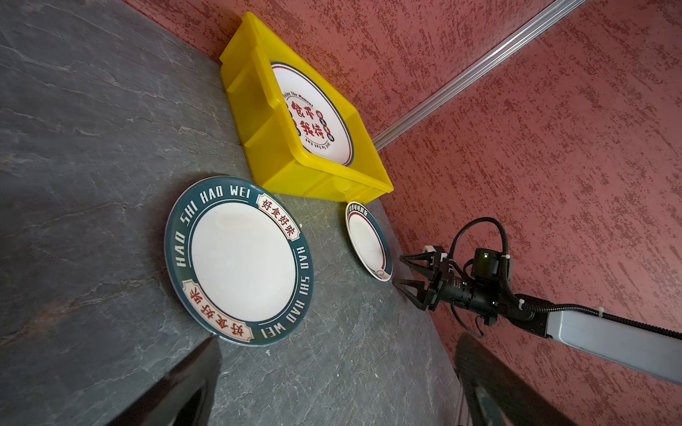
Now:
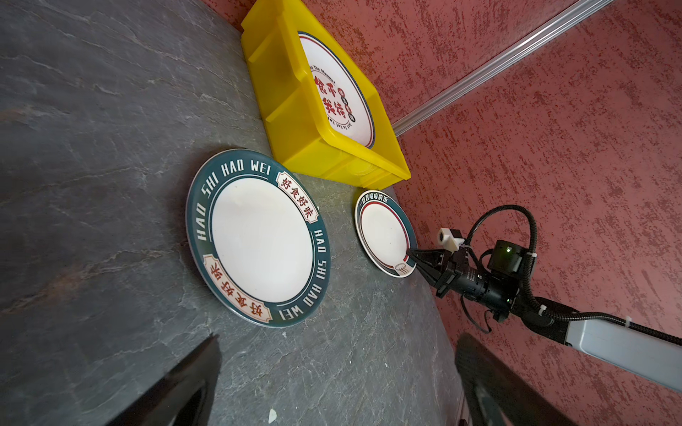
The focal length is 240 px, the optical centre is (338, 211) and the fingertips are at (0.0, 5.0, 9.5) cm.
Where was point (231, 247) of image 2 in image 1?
[211, 271]
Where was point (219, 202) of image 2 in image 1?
[199, 228]
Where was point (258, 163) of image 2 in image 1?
[237, 187]
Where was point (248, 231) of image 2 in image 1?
[229, 254]
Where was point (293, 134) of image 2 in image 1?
[270, 157]
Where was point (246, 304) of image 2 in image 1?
[227, 325]
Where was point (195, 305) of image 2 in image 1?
[176, 330]
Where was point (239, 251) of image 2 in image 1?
[220, 274]
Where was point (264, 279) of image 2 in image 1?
[244, 299]
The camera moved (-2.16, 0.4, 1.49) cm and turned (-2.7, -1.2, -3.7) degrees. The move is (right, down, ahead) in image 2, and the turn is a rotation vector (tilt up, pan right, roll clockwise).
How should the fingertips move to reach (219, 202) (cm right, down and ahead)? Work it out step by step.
Match in image 1: (199, 228)
Lens distortion: small
Without the rotation = (199, 228) rotated by (2.7, 1.2, 3.7) degrees = (205, 208)
Shift in x = 205 - 219 = -14 px
Pixels from centre = 205 - 338 = -133 px
Depth = (focal length * move right - pixels from centre * move ahead) / shift = (240 * (-2.16) - (-133) * 1.49) / (-14) = (-518.4 - (-198.17)) / (-14) = -320.23 / (-14) = 22.9 cm
Right of the camera = (x - centre x) * depth / focal length = (219 - 338) * 22.9 / 240 = -11.4 cm
Down from the camera = (y - centre y) * depth / focal length = (202 - 211) * 22.9 / 240 = -0.9 cm
From the fingertips = (right, down, depth) - fingertips = (-11.4, -0.9, 22.9) - (0.0, 5.0, 9.5) = (-11.4, -5.9, 13.4) cm
Between the fingers? no
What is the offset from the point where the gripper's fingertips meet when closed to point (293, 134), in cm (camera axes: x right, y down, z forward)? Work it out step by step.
Match in image 1: (270, 157)
Lens distortion: small
Without the rotation = (270, 157) rotated by (2.7, 1.2, 3.7) degrees = (279, 141)
Shift in x = 279 - 293 = -14 px
Pixels from centre = 279 - 338 = -59 px
Depth = (focal length * move right - pixels from centre * move ahead) / shift = (240 * (-2.16) - (-59) * 1.49) / (-14) = (-518.4 - (-87.91)) / (-14) = -430.49 / (-14) = 30.7 cm
Right of the camera: about -5.8 cm
Down from the camera: about -9.2 cm
From the fingertips = (right, down, depth) - fingertips = (-5.8, -9.2, 30.7) - (0.0, 5.0, 9.5) = (-5.8, -14.2, 21.2) cm
Between the fingers? no
